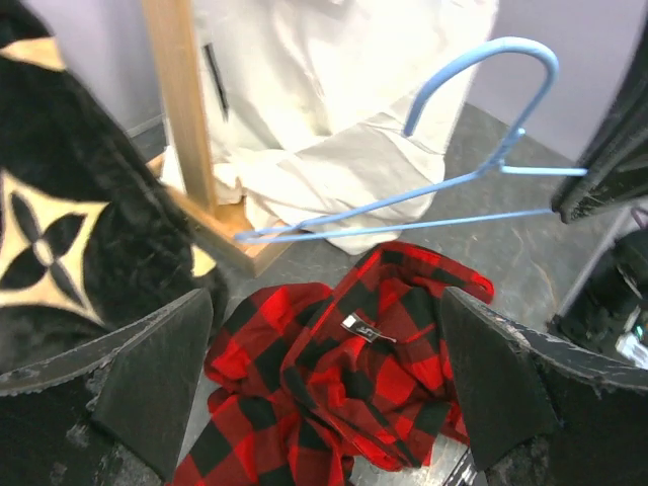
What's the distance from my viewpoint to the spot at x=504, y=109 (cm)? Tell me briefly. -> Looking through the camera, the spot at x=504, y=109 is about 82.4 cm away.
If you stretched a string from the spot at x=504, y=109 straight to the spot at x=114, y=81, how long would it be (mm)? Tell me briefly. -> The real-world distance between the spot at x=504, y=109 and the spot at x=114, y=81 is approximately 736 mm.
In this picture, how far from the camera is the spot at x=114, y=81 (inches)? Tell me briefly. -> Seen from the camera, the spot at x=114, y=81 lies at a depth of 24.2 in.
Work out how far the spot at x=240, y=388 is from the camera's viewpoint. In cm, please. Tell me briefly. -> From the viewpoint of this photo, the spot at x=240, y=388 is 40.9 cm away.
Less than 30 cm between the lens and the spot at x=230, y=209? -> no
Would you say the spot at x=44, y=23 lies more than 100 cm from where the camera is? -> no
